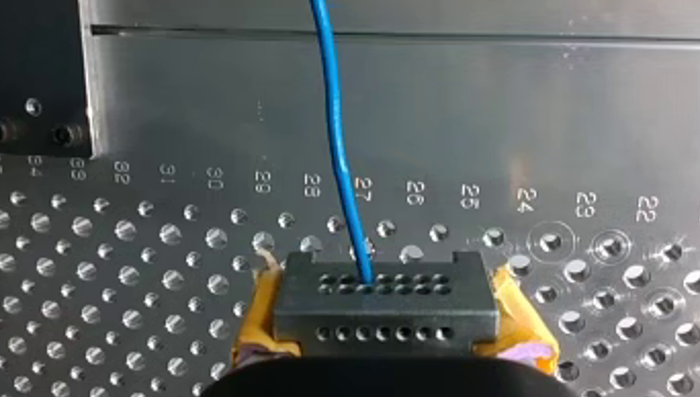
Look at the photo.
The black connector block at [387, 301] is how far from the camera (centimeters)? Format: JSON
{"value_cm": 11.7}
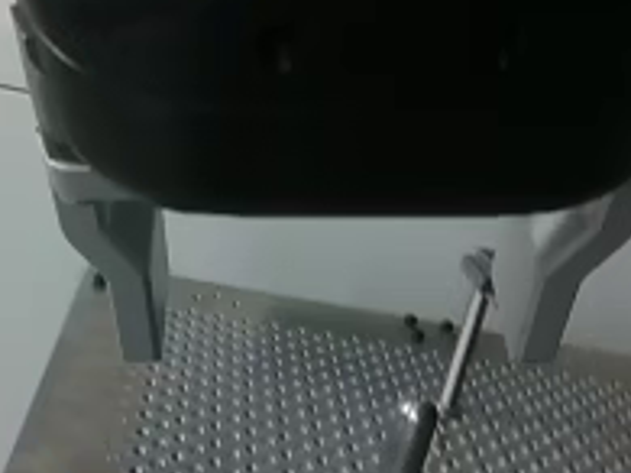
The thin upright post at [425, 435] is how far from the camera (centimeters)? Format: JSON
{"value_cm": 26.5}
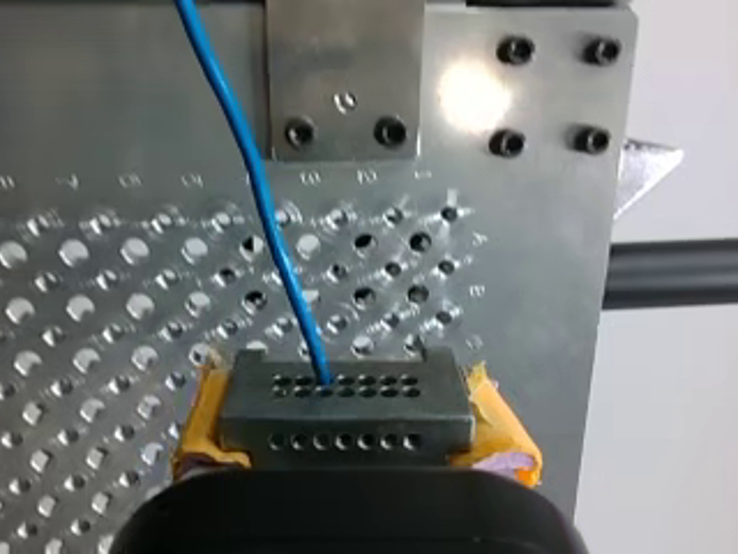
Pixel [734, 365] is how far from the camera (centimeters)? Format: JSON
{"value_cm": 33.1}
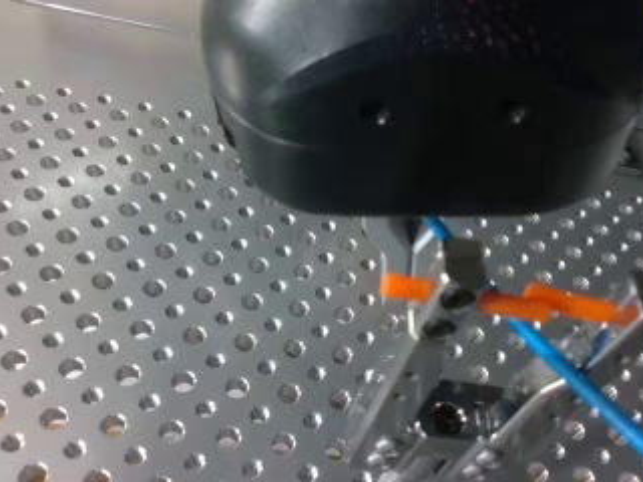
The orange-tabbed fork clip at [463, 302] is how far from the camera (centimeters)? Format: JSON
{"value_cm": 7.5}
